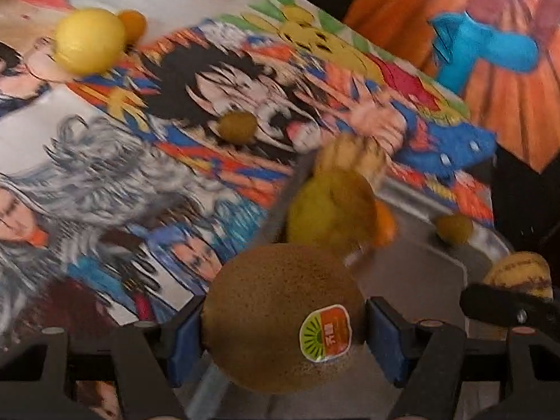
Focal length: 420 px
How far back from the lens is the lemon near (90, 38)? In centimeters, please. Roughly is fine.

about 26 cm

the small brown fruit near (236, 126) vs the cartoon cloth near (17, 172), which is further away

the small brown fruit

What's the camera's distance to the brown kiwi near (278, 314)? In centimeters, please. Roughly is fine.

about 12 cm

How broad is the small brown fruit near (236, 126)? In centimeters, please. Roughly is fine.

about 3 cm

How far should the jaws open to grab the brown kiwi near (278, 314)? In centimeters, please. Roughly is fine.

about 5 cm

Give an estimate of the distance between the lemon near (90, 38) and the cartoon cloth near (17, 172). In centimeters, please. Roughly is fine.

about 12 cm

